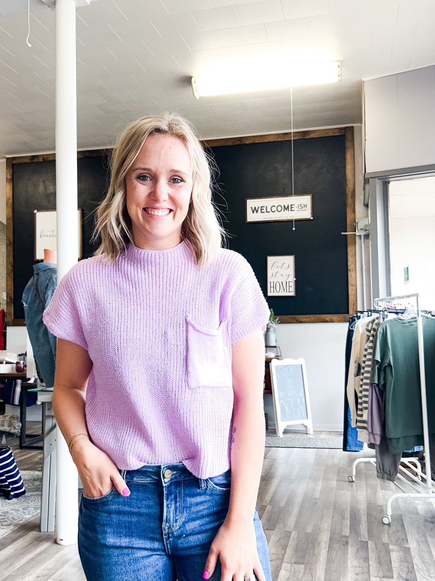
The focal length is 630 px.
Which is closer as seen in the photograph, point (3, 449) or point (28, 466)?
point (3, 449)

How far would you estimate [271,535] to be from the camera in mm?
3589

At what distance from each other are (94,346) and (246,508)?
0.36 metres

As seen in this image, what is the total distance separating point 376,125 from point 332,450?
2.96 metres

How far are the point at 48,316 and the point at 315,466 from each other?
4558mm

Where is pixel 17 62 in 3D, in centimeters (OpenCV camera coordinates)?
(-166, -189, 511)

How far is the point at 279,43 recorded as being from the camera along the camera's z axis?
4.97 m

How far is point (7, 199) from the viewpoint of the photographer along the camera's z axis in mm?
8050

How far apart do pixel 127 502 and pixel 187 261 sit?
404 millimetres

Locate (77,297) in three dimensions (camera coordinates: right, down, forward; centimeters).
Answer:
(-24, 1, 109)

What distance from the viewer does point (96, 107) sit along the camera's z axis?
6.30 metres

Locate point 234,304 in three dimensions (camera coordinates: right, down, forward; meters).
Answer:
(0.03, 0.02, 1.05)

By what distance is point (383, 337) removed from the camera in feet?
13.2

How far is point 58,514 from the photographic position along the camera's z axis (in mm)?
3401

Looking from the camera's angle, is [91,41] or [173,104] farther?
[173,104]

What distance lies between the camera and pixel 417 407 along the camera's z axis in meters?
4.02

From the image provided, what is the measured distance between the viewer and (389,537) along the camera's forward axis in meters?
3.58

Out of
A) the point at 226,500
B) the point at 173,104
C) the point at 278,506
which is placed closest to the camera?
the point at 226,500

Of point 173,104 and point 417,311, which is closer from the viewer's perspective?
point 417,311

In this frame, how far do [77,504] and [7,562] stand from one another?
46 cm

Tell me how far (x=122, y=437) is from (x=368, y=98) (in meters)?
5.28

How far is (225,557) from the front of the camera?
0.96 meters

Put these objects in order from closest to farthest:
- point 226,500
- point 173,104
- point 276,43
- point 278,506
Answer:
point 226,500 < point 278,506 < point 276,43 < point 173,104
